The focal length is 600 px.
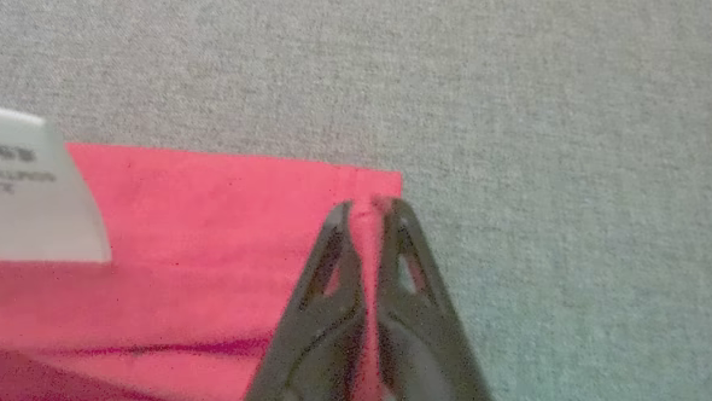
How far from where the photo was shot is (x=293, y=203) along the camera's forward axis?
158 millimetres

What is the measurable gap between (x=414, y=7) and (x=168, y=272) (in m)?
0.127

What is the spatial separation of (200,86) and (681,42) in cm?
16.6

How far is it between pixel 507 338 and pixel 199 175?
9.4 centimetres

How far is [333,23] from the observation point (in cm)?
20.5

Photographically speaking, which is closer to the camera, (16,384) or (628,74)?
(16,384)

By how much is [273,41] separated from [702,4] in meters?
0.158

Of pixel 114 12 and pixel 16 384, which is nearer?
pixel 16 384

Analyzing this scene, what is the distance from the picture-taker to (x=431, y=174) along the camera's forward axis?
0.178 metres

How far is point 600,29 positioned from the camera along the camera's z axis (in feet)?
0.676

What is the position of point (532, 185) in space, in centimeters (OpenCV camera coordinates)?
(5.3, -0.5, 17.7)

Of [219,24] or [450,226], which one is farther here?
[219,24]

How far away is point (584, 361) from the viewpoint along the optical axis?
6.12 inches

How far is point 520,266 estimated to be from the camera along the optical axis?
0.545 feet

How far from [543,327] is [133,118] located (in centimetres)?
13.6

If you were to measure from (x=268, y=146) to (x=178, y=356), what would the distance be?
69 mm

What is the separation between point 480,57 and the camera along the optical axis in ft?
0.653

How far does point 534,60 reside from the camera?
19.8 centimetres

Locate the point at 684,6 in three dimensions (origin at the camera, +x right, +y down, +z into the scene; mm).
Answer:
(121, -71, 213)

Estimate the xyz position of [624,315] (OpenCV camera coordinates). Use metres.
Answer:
(0.072, 0.031, 0.160)

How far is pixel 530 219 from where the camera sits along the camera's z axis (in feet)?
0.566
